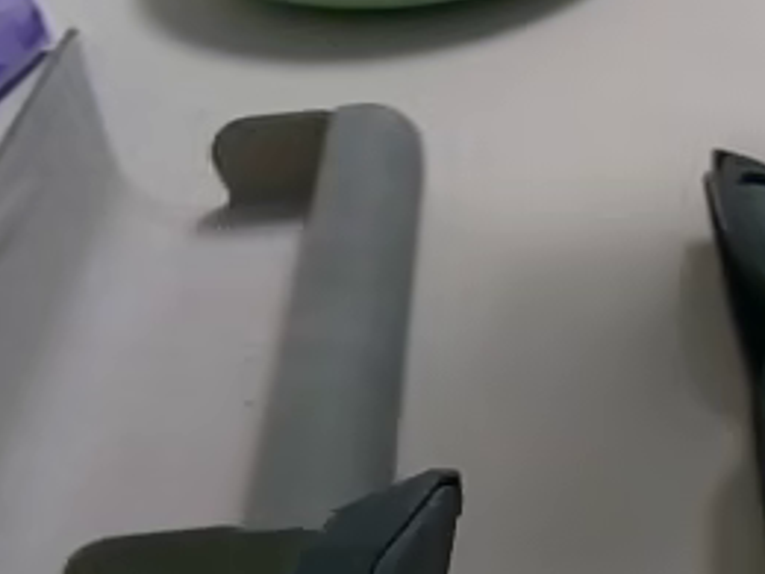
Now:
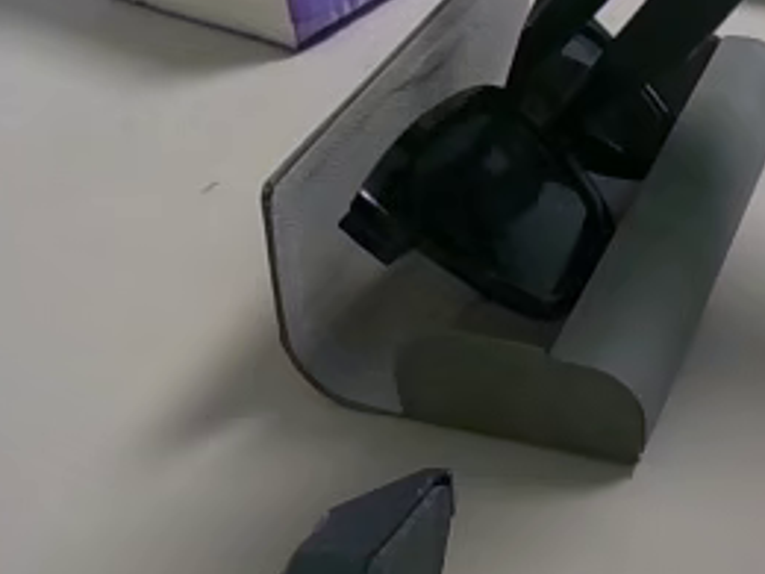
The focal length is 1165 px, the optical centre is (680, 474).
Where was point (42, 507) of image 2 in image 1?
out of view
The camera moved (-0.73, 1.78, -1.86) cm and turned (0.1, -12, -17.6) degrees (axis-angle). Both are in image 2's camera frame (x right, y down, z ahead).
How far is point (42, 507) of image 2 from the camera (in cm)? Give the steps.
Same point in image 1: out of view, so can't triangulate
Estimated depth ≈ 25.2 cm
